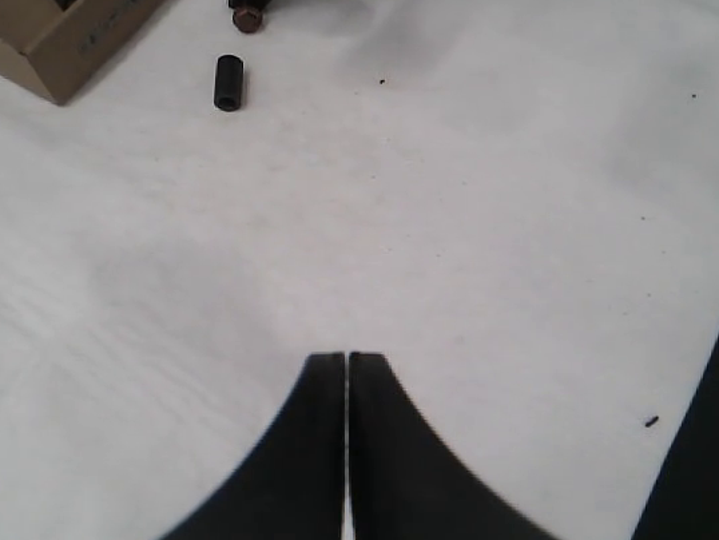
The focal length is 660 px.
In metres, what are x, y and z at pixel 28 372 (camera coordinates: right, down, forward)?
(-0.183, 0.056, 0.368)

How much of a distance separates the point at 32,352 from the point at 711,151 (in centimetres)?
42.5

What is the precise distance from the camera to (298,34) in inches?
18.23

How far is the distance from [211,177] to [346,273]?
0.110 meters

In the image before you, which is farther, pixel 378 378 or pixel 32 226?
pixel 32 226

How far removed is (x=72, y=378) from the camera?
1.202ft

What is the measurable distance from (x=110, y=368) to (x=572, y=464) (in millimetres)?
251

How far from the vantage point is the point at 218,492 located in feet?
0.249

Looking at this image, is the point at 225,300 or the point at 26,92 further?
the point at 26,92

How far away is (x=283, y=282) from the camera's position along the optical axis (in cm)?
38.8

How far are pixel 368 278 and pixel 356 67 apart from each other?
0.521ft

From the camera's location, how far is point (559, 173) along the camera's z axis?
41.6cm

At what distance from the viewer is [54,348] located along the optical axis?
1.224 feet

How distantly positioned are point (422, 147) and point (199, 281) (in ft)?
0.540

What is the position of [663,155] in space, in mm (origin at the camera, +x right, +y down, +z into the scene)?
(191, -72, 421)

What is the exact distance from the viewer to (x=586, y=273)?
1.280 feet

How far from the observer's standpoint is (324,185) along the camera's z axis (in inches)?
16.29

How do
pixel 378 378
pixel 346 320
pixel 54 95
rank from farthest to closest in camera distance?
1. pixel 54 95
2. pixel 346 320
3. pixel 378 378

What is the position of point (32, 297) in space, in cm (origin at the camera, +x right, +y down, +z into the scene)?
(-19.1, 1.6, 38.5)

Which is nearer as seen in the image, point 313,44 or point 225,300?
point 225,300

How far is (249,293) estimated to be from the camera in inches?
15.18

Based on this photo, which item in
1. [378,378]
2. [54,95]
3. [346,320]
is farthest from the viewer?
[54,95]

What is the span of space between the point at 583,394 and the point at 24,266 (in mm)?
328
